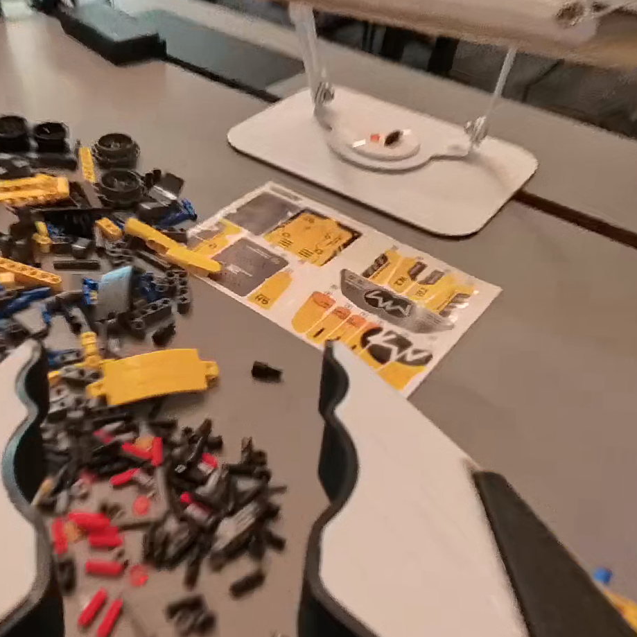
(1) Between the yellow curved panel at x=152, y=376 and the point at x=181, y=174, how much farther out is the latter in centimeters?
Solution: 18.2 centimeters
(2) In this picture, how far from the camera is the point at x=213, y=129 in centimeters?
Solution: 52.6 centimeters
(3) Find which of the point at x=258, y=325 and the point at x=210, y=388 lies farther from the camera.
Solution: the point at x=258, y=325
(4) Looking at this photo, what's the depth of the point at x=37, y=272 in centimeters?
Solution: 33.0 centimeters
(5) how far away is the yellow curved panel at x=152, y=376 from the point at x=210, y=388
(in centimeters)
Solution: 3.5 centimeters
(6) In this picture, how far from the camera is the point at x=207, y=454 in centimeters?
Solution: 26.1 centimeters
